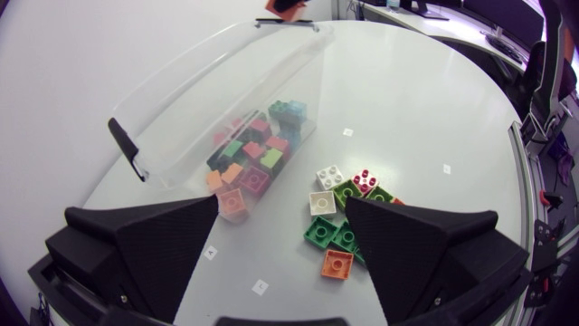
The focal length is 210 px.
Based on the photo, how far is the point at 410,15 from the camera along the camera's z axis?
33.49 inches

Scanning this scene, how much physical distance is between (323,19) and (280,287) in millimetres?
1359

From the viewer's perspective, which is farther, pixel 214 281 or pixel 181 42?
pixel 181 42

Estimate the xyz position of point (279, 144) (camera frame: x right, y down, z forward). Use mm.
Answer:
(-2, -4, 265)

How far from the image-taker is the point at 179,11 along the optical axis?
42.1cm

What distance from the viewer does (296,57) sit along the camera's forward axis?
0.188 metres

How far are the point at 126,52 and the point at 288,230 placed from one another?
1.691 feet

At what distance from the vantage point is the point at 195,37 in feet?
1.666

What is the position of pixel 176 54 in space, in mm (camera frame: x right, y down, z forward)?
(-290, -259, 478)

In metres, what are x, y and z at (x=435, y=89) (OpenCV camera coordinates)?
(0.392, -0.148, 0.397)

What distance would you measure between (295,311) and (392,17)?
123.7 cm

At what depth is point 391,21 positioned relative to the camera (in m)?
0.916

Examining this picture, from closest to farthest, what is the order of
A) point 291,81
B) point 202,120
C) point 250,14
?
point 291,81 < point 202,120 < point 250,14

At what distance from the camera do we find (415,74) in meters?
0.443

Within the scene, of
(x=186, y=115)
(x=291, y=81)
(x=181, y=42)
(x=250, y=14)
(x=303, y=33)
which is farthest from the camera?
(x=250, y=14)

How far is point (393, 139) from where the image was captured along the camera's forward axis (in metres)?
0.322

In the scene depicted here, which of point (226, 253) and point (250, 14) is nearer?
point (226, 253)

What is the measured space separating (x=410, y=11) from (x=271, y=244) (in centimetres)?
150.8

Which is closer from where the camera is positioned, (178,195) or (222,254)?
(222,254)

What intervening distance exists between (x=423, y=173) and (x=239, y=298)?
32.5cm

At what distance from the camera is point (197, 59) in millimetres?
279

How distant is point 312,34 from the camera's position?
0.263m

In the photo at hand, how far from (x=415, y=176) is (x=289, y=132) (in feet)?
0.691
